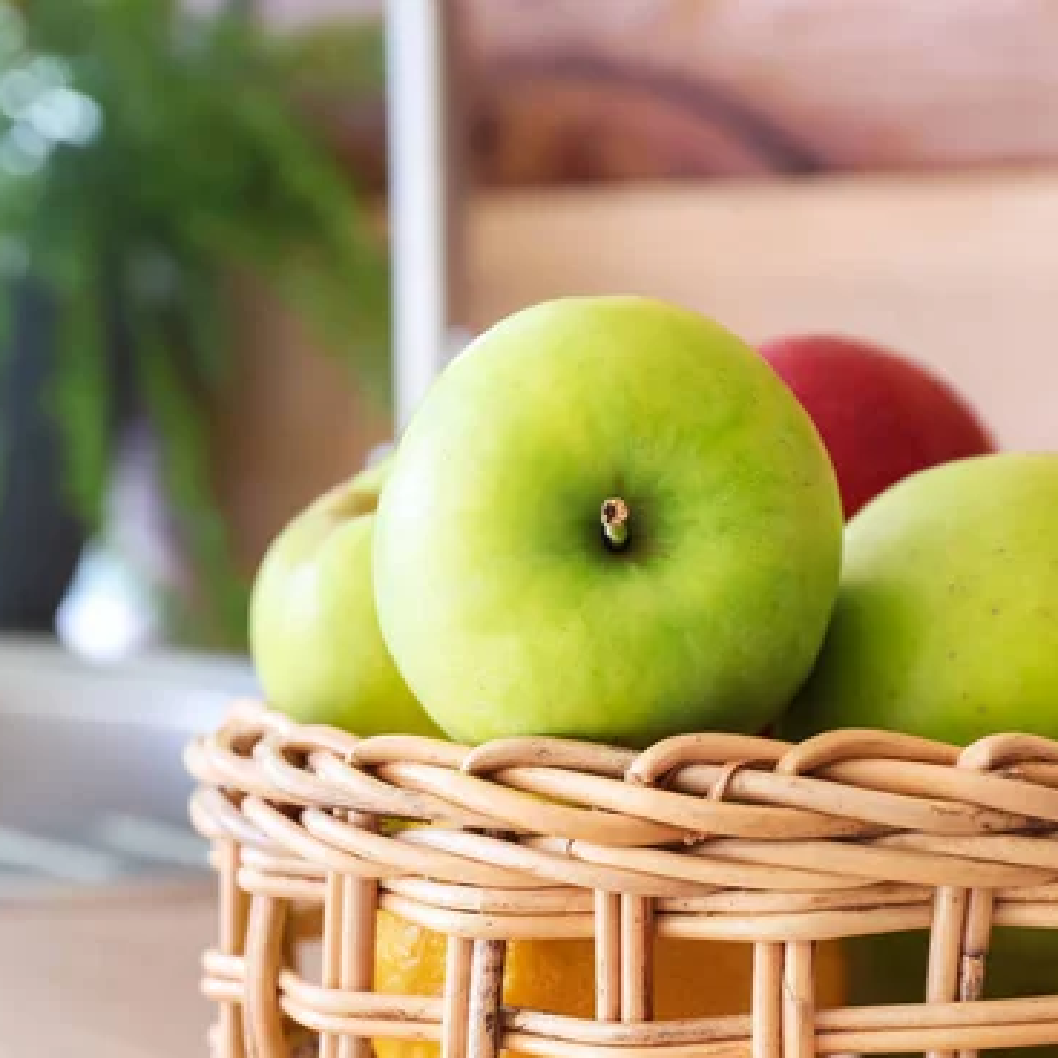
Say the depth of the surface at (x=378, y=855).
Answer:
Roughly 0.512 metres.
Say the depth of the red apple at (x=875, y=412).
Answer:
Roughly 0.616 metres.
Say the depth of the green apple at (x=608, y=533).
Answer:
Roughly 0.510 metres.
Say the depth of the surface at (x=337, y=688).
Answer:
Roughly 0.561 metres.
Say the depth of the surface at (x=953, y=958).
Answer:
Roughly 0.491 metres.
Say the depth of the surface at (x=717, y=283).
Answer:
Roughly 1.308 metres.
How far is the green apple at (x=608, y=533) to the red apple at (x=875, y=412)?
Answer:
Close to 0.126 metres.
